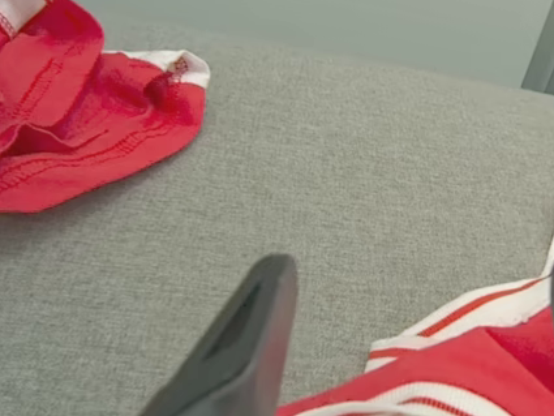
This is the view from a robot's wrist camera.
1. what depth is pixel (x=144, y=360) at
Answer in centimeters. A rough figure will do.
Looks like 20 centimeters.
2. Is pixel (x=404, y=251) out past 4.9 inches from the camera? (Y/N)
Y
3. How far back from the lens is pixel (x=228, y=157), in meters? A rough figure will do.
0.29 meters.
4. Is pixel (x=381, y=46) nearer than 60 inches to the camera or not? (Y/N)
Y
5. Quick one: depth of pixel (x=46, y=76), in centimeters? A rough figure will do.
30 centimeters or so.
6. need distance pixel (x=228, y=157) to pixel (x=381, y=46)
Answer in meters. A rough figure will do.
0.46 meters or so.
